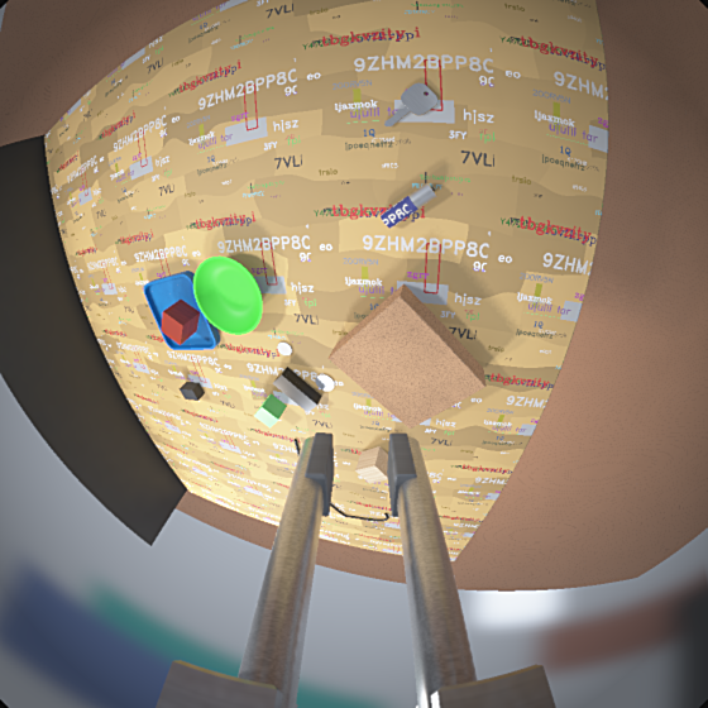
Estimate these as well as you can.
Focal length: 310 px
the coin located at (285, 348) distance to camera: 36.3 cm
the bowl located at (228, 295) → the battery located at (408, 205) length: 22.9 cm
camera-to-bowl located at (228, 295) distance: 33.8 cm
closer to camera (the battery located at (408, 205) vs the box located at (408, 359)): the battery
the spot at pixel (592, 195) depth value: 18.3 cm
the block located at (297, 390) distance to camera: 37.4 cm
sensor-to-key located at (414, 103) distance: 18.5 cm
